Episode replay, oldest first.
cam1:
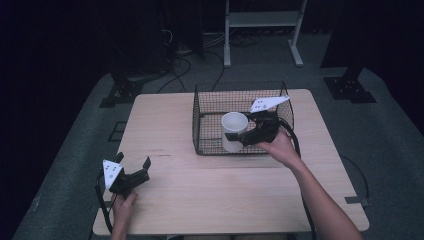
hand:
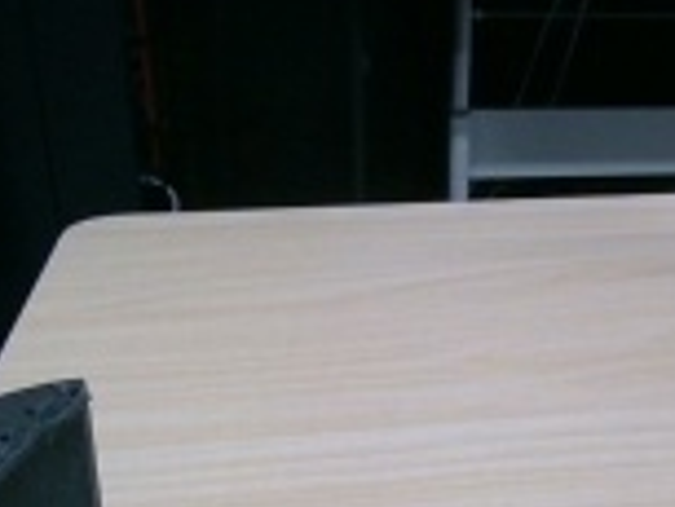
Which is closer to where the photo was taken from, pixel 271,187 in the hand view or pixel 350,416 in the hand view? Pixel 350,416 in the hand view.
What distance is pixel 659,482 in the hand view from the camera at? 25.6 cm.
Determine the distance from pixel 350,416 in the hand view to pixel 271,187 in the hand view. 178.2 cm.
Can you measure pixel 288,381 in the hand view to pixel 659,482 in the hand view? 12.8 cm.
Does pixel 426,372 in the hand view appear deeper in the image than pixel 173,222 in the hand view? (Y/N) N.
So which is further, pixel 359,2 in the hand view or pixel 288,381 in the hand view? Pixel 359,2 in the hand view.
